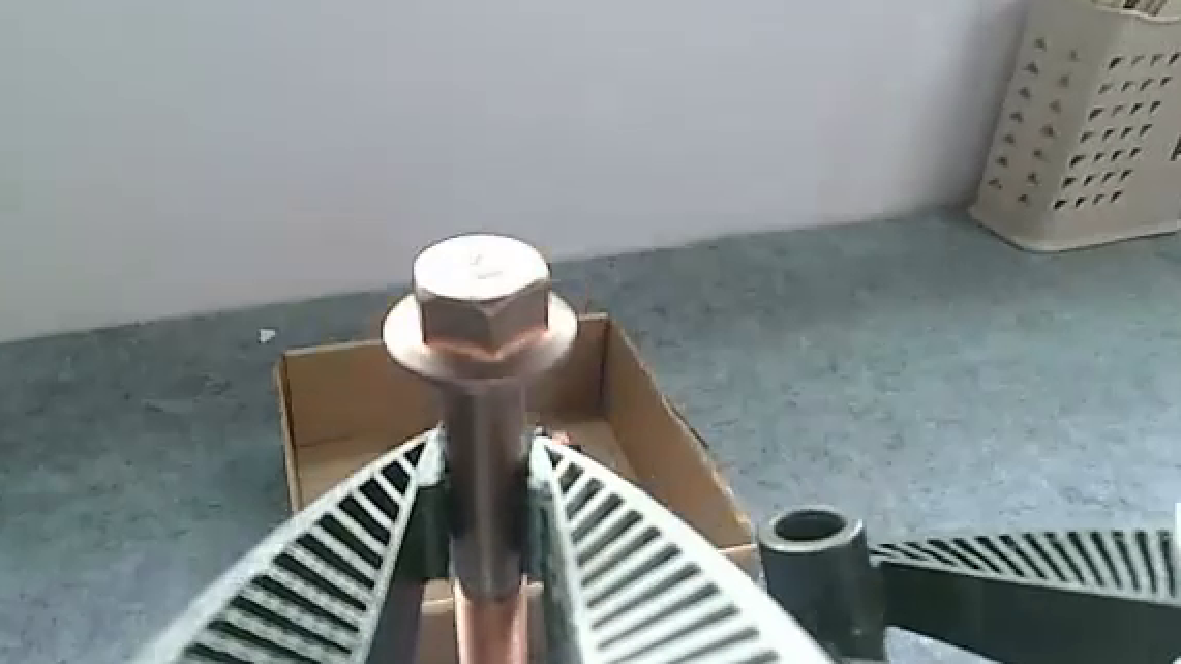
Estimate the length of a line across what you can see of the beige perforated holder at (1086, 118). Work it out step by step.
Physical span: about 16.0 cm
Edge pixels: (1068, 249), (1120, 11)
Span in the image = sqrt((1120 - 1068)^2 + (249 - 11)^2) = 244 px
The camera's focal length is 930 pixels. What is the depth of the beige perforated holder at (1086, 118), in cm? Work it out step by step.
Distance from the camera = focal length * physical span / span in the image = 930 * 16.0 / 244 = 61.0 cm
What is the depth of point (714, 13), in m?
0.529
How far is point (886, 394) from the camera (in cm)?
48.2
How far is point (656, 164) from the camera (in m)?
0.569
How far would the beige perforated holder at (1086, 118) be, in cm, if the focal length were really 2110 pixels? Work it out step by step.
Distance from the camera = focal length * physical span / span in the image = 2110 * 16.0 / 244 = 138.4 cm
